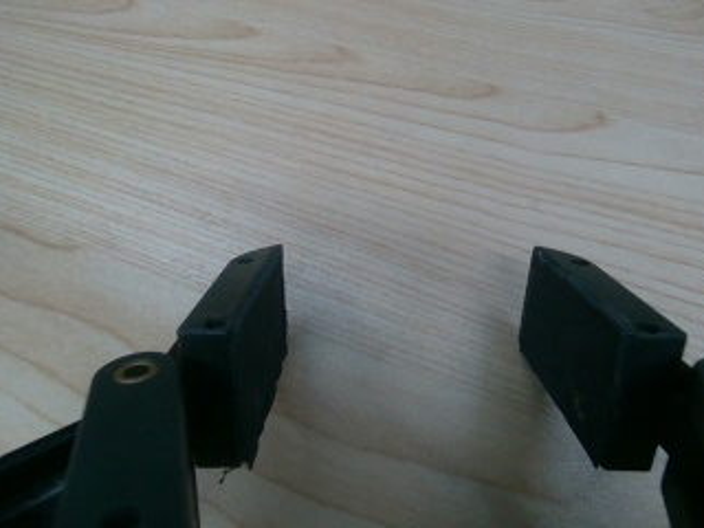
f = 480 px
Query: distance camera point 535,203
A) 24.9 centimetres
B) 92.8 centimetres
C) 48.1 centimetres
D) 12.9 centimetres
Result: D
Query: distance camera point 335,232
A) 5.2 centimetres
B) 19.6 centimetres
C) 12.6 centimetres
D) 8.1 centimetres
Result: C
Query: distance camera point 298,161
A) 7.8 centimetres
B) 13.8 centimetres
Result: B
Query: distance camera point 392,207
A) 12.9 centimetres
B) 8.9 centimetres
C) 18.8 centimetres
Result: A
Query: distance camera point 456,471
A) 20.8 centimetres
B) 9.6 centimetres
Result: B
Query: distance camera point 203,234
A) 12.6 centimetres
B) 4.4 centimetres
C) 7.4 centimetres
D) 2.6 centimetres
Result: A
